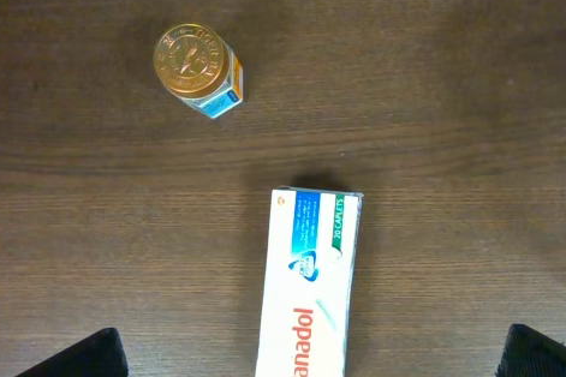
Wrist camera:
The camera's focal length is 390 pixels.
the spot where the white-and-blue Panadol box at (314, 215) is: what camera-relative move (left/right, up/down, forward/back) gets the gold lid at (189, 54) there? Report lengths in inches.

2.6 inches right, then 3.4 inches down, then 0.6 inches forward

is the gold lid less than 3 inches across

yep

